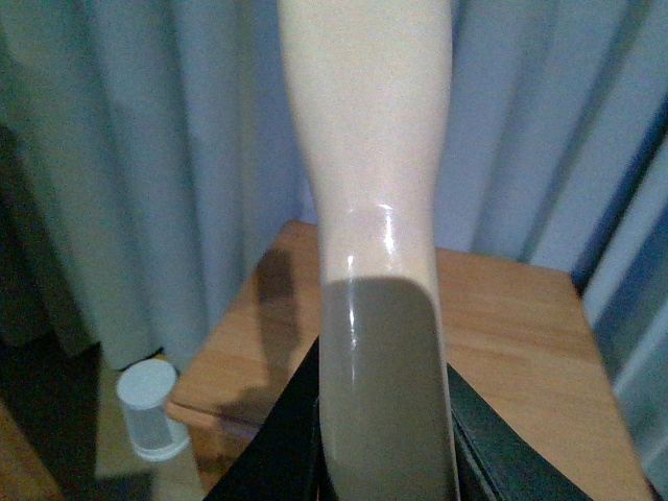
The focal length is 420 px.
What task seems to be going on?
The gripper seems to be holding or approaching a long pale object near a wooden table, but the exact task isn't clear.
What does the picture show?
A long, smooth, pale object extends down the middle of the view in front of a brown wooden surface, with light blue-grey curtains behind and a small white cylindrical object on the floor to the left.
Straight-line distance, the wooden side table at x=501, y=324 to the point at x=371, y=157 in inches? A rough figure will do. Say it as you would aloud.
twenty-one inches
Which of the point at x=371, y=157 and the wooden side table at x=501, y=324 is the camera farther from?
the wooden side table
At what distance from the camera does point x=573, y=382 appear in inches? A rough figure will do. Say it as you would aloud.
nineteen inches
